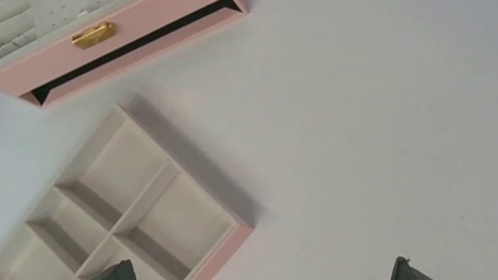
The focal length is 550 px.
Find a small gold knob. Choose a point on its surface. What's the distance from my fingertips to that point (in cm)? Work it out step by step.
Where the fingertips would meet: pixel (261, 276), depth ≈ 14.9 cm
Small gold knob: pixel (104, 30), depth ≈ 43.9 cm
Ahead = object depth - fingertip depth = 43.9 - 14.9 = 29.0 cm
Right of the fingertips ≈ -13.0 cm
Down from the fingertips ≈ -16.6 cm
Straight-line distance = √(ahead² + right² + down²) = √(29.0² + (-13.0)² + (-16.6)²) = 35.9 cm
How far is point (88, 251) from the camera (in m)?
0.492
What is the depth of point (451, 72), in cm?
41.0
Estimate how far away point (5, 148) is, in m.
0.548
